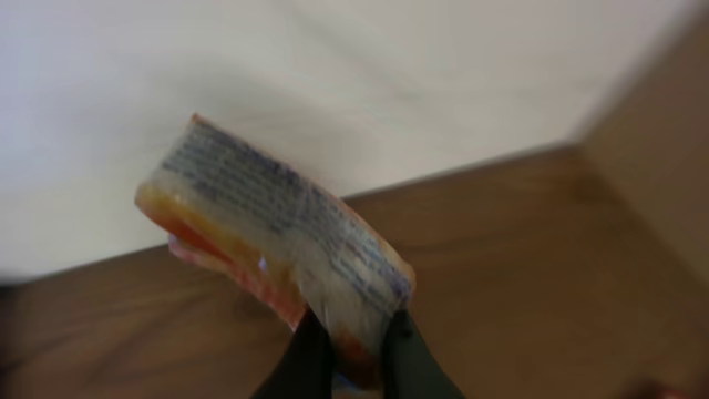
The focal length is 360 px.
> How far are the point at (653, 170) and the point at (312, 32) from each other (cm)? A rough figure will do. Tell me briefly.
Roughly 49 centimeters.
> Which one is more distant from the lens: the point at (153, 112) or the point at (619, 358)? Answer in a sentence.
I think the point at (619, 358).
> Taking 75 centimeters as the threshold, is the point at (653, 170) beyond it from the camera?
No
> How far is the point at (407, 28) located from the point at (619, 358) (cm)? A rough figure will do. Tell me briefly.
Roughly 42 centimeters in a straight line.
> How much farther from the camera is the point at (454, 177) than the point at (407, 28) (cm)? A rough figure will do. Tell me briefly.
Roughly 23 centimeters.
